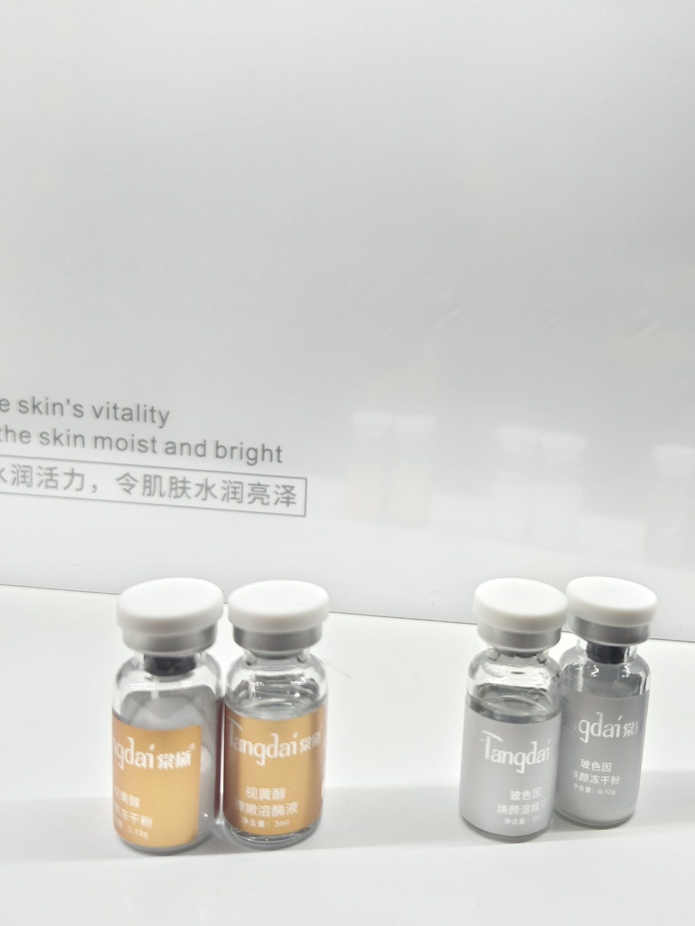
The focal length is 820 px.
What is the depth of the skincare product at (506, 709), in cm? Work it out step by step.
Edge pixels: (522, 578), (504, 837)
Physical span ~ 4.5 cm
Apparent span = sqrt((522 - 504)**2 + (837 - 578)**2) = 260 px
Distance from the camera = focal length * physical span / apparent span = 820 * 4.5 / 260 = 14.2 cm
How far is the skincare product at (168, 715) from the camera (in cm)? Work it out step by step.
Edge pixels: (171, 577), (166, 852)
Physical span ~ 4.5 cm
Apparent span = sqrt((171 - 166)**2 + (852 - 577)**2) = 275 px
Distance from the camera = focal length * physical span / apparent span = 820 * 4.5 / 275 = 13.4 cm
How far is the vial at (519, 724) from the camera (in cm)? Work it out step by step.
Edge pixels: (523, 578), (504, 837)
Physical span ~ 4.5 cm
Apparent span = sqrt((523 - 504)**2 + (837 - 578)**2) = 260 px
Distance from the camera = focal length * physical span / apparent span = 820 * 4.5 / 260 = 14.2 cm
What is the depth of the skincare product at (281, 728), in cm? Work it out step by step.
Edge pixels: (279, 579), (274, 847)
Physical span ~ 4.5 cm
Apparent span = sqrt((279 - 274)**2 + (847 - 579)**2) = 268 px
Distance from the camera = focal length * physical span / apparent span = 820 * 4.5 / 268 = 13.8 cm
